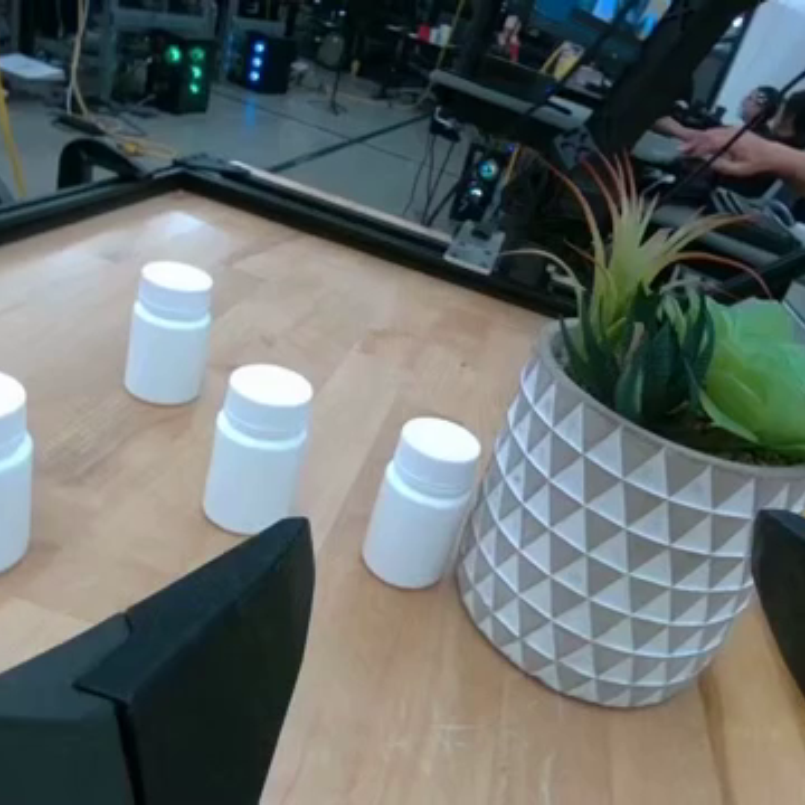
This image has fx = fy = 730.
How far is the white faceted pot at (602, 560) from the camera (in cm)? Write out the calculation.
Real span: about 11.8 cm
Edge pixels: (487, 472), (746, 605)
Span in pixels = sqrt((746 - 487)^2 + (605 - 472)^2) = 291 px
Depth = focal length * real span / span in pixels = 730 * 11.8 / 291 = 29.6 cm
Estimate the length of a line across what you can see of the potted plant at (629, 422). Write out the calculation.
Real span: about 16.8 cm
Edge pixels: (480, 627), (717, 301)
Span in pixels = sqrt((717 - 480)^2 + (627 - 301)^2) = 403 px
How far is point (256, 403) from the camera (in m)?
0.297
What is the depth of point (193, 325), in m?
0.386
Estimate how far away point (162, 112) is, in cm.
436.9
